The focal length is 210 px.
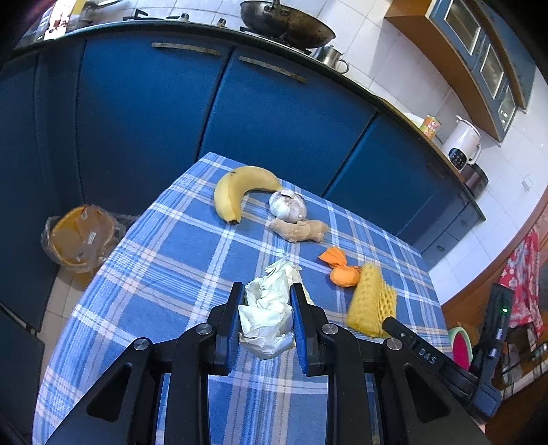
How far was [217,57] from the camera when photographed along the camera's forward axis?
314 millimetres

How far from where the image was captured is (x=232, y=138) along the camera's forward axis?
464 mm

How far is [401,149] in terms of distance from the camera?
0.52 m

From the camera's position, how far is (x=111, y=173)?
452 millimetres

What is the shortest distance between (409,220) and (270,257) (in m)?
0.81

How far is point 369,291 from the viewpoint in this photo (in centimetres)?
22.8

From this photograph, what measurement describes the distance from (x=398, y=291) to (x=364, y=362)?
302 mm

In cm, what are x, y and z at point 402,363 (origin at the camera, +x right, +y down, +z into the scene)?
(4.8, 4.7, 5.4)

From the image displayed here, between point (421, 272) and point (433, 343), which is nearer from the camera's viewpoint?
point (433, 343)

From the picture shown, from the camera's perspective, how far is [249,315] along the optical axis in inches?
3.80

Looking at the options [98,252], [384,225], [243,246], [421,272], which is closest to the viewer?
[243,246]

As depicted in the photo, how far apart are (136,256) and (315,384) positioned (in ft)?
0.69

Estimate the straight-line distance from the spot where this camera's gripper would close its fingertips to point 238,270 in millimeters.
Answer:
93

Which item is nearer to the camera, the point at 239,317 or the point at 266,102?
the point at 239,317

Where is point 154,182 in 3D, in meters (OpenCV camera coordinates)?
(-0.315, -0.139, 0.506)

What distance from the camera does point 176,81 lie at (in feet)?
1.09

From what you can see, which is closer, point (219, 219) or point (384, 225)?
point (219, 219)

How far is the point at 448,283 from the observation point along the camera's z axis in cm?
108.3

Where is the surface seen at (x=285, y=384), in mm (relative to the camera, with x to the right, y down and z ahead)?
(14, 131, 149)

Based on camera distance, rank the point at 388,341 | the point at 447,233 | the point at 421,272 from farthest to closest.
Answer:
the point at 447,233
the point at 421,272
the point at 388,341

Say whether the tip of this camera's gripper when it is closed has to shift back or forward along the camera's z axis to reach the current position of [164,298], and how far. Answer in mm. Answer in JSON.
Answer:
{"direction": "forward", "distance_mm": 33}

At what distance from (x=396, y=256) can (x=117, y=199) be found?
746 mm

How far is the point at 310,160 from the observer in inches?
21.00

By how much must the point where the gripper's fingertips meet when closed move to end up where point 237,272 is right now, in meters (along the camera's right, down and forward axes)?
(-0.033, 0.006, 0.085)

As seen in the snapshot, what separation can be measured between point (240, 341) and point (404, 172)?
2.378 feet

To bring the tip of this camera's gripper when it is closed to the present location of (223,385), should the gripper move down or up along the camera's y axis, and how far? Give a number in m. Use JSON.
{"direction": "down", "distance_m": 0.084}

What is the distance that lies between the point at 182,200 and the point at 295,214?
152mm
